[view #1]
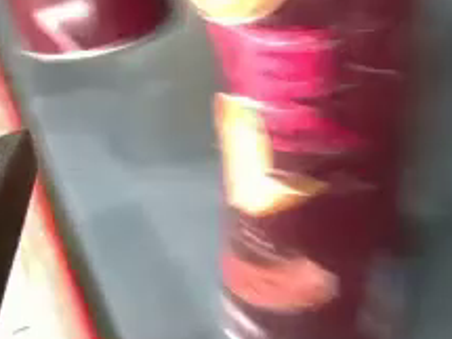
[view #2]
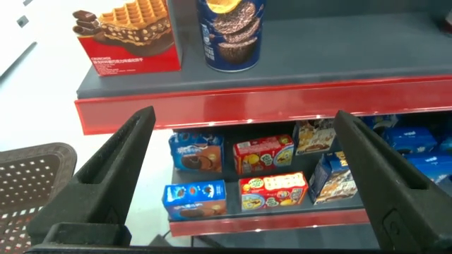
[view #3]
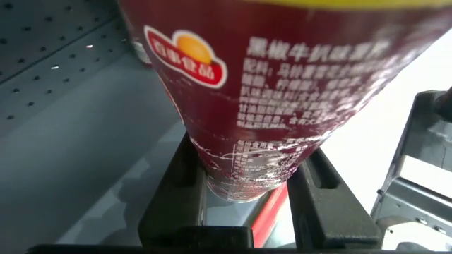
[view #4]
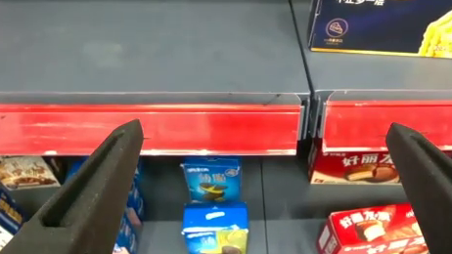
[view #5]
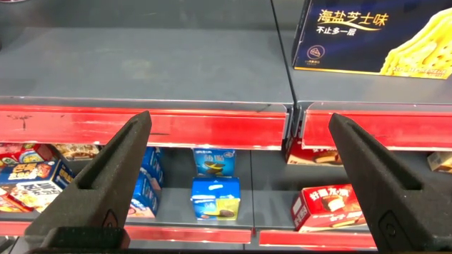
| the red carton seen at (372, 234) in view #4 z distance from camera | 0.472 m |
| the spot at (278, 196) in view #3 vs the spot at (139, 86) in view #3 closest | the spot at (278, 196) in view #3 |
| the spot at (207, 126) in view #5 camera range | 0.235 m |
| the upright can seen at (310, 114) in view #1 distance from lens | 0.175 m |
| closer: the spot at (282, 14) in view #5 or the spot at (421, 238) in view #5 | the spot at (421, 238) in view #5 |
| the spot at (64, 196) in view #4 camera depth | 0.085 m |
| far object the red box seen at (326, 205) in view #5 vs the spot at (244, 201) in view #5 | the spot at (244, 201) in view #5 |
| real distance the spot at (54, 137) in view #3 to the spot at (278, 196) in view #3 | 0.268 m |
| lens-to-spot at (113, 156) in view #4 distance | 0.101 m |
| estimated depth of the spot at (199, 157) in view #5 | 0.573 m |
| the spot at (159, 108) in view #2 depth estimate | 0.241 m |
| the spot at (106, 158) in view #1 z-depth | 0.334 m |
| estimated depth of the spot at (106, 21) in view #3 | 0.310 m |
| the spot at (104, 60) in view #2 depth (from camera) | 0.237 m |
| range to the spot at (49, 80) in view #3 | 0.285 m |
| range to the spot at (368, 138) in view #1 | 0.182 m |
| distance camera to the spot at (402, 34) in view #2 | 0.293 m |
